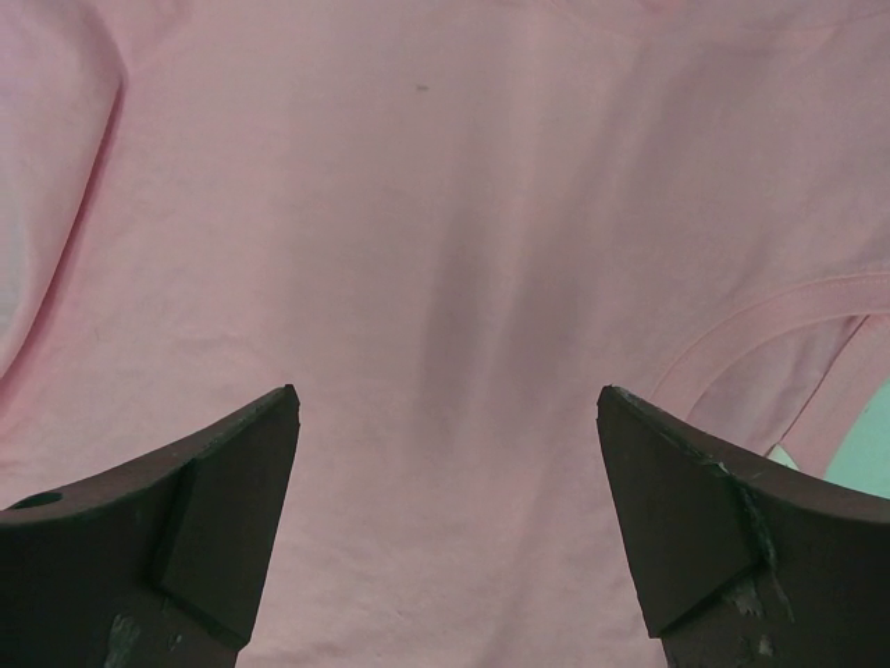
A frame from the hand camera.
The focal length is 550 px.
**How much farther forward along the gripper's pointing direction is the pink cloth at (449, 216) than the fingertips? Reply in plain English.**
That'd be 13.5 cm.

